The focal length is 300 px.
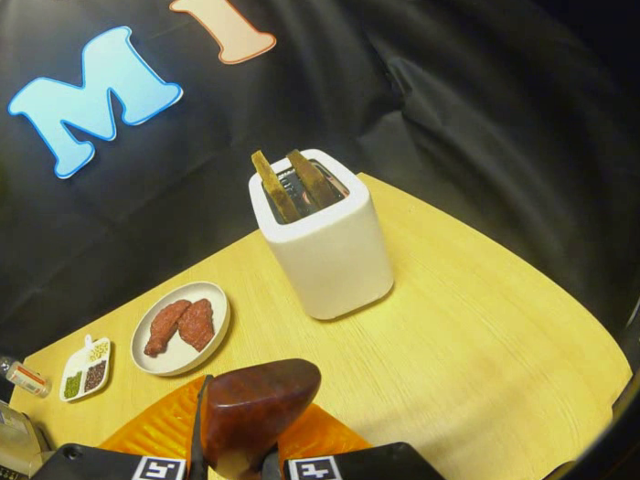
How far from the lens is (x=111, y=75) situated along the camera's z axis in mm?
445

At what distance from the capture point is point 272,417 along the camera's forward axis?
0.065 m

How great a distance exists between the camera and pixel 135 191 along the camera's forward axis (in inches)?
22.43

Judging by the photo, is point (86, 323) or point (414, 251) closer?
point (414, 251)

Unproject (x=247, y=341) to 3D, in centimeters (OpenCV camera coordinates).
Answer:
(-9.5, 16.1, 38.0)

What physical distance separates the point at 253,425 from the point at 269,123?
723 millimetres

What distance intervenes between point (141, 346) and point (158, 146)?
48.8 centimetres

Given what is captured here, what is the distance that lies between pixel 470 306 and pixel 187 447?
12.87 inches

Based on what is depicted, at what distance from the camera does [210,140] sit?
61.9cm

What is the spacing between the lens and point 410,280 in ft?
1.228

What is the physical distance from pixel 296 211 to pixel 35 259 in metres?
0.695

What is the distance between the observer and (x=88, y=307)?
585mm

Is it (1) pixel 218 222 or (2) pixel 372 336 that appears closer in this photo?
(2) pixel 372 336

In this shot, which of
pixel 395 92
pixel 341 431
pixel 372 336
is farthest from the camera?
pixel 395 92

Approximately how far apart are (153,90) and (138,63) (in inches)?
3.82

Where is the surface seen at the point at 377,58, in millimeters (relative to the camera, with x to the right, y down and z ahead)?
(206, -566, 669)

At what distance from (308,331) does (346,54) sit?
75.7 cm

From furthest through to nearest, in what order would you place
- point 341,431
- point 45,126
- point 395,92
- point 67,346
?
point 395,92 → point 67,346 → point 45,126 → point 341,431

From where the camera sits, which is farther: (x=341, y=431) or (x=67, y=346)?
(x=67, y=346)

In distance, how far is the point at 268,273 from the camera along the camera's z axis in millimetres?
491

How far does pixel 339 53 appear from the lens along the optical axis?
2.108ft

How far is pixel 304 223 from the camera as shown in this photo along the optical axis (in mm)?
285

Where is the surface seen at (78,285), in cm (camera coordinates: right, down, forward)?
(-60.5, 13.0, 55.7)
